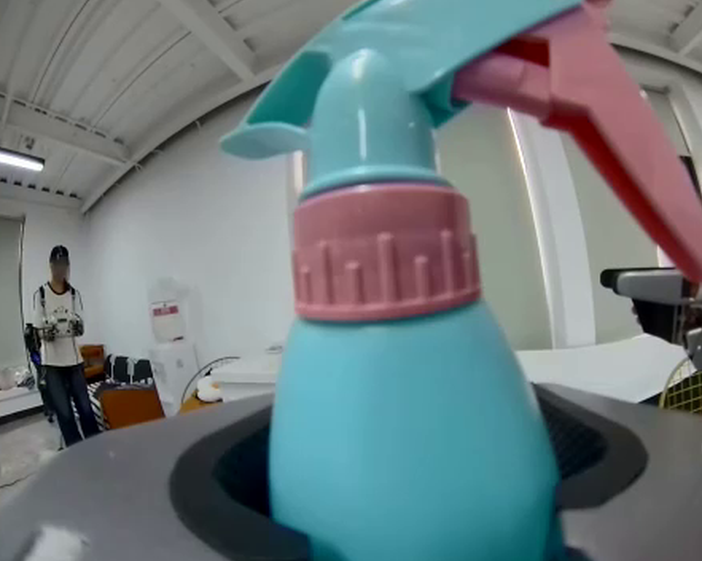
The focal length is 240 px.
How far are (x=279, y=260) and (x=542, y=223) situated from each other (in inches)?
65.80

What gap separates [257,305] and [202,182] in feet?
3.841

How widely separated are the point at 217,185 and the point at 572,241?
2498 millimetres

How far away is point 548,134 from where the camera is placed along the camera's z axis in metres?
0.992

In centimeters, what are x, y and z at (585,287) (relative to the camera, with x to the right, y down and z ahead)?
(127.9, 5.2, 93.4)

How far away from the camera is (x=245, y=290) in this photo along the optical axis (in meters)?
1.675

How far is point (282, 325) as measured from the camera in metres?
1.572

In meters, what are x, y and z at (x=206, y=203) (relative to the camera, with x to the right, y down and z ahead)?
(-1.191, -0.601, 1.845)

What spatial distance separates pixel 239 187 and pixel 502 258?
189.1 cm

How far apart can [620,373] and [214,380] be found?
1690mm

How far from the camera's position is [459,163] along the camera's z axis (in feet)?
4.416

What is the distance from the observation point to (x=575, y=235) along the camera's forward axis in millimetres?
954

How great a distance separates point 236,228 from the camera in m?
1.713

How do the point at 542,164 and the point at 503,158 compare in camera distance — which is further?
the point at 503,158

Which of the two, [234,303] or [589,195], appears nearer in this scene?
[589,195]

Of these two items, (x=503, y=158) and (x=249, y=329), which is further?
(x=249, y=329)

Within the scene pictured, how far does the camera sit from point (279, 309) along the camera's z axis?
1577mm

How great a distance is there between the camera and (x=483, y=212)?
1297 millimetres

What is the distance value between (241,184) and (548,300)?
2.258 meters

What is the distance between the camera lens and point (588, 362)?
654 mm

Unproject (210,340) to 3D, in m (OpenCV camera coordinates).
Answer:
(-1.101, 0.458, 1.815)
